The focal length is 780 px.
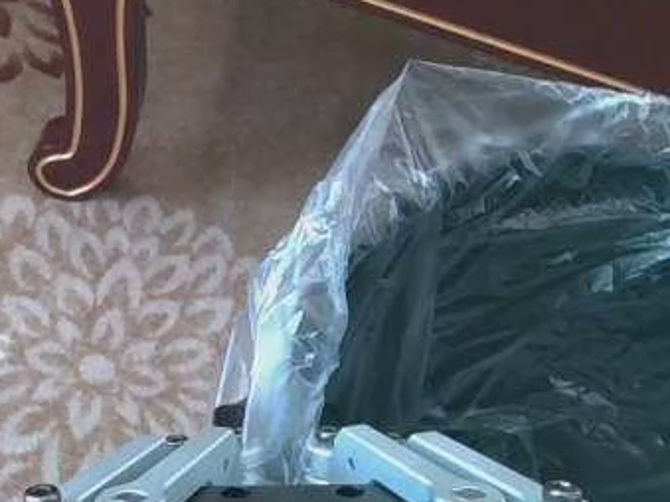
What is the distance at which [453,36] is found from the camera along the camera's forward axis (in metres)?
0.633

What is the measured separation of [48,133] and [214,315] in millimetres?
245

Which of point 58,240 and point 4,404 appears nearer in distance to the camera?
point 4,404

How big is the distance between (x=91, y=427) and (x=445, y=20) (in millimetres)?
436

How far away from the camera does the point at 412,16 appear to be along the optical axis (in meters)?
0.619

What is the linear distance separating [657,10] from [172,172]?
494 mm

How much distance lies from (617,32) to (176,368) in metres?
0.459

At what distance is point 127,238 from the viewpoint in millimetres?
772

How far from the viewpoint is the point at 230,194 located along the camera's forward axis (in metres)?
0.869

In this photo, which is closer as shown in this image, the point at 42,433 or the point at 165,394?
the point at 42,433

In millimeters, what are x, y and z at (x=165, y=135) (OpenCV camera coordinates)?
(-199, -135, 893)

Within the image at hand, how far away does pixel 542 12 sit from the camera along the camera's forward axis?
617 mm

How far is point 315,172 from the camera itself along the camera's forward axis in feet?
3.108

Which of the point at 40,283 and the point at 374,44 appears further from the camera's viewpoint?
the point at 374,44

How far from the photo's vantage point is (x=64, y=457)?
23.75 inches

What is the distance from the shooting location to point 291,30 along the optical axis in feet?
3.742

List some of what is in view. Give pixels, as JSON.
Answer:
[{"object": "liner bag", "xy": [429, 178]}]

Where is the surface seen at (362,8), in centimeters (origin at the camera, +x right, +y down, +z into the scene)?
(2.1, -19.0, 61.6)
